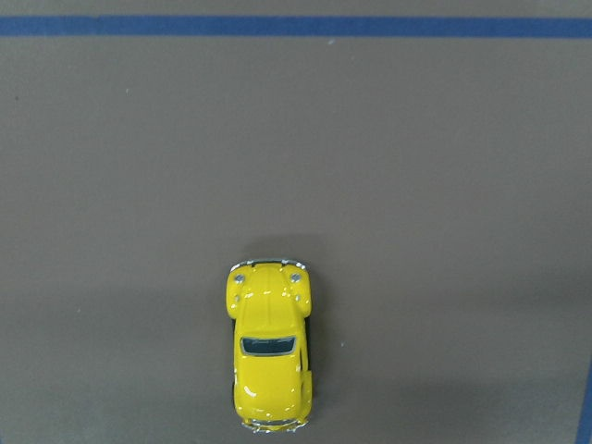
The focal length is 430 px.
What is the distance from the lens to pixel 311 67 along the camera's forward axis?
23.3 centimetres

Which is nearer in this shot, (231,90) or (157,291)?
(231,90)

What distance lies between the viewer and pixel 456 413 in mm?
287

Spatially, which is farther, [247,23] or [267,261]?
[267,261]

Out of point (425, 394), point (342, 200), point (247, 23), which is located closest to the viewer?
point (247, 23)

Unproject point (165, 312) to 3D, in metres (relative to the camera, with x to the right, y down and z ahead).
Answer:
(-0.081, 0.055, 0.267)

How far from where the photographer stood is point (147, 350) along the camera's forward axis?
27.3cm

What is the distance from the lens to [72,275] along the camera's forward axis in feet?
0.85

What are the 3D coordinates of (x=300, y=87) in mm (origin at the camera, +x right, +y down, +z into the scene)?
(2, -75, 235)

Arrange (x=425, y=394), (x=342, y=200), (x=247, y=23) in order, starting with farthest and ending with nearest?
(x=425, y=394)
(x=342, y=200)
(x=247, y=23)

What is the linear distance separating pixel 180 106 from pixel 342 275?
135 millimetres

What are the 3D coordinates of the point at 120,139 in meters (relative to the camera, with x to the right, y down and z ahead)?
(-0.098, -0.047, 0.241)

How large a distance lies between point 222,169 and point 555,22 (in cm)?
19.7

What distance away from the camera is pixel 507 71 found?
0.768 ft

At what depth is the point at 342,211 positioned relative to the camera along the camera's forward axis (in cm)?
25.3

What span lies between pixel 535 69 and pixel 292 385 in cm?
21.7

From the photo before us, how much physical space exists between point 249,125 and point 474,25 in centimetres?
13.2

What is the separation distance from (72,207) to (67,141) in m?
0.04

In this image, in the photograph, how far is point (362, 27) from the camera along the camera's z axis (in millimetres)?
228

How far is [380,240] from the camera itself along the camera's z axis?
25.7 centimetres

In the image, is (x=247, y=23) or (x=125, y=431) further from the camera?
(x=125, y=431)

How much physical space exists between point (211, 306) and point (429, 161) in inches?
6.18

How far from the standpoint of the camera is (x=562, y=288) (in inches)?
10.45
